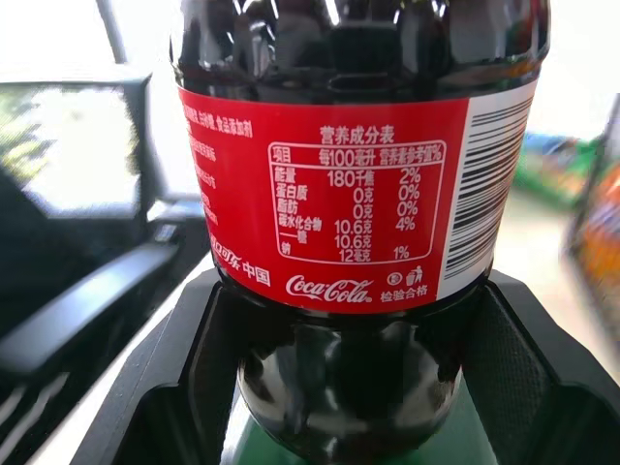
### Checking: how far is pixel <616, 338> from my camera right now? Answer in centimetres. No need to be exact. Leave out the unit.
24

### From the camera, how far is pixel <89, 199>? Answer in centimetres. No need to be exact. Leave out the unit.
62

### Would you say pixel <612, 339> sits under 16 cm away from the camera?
No.

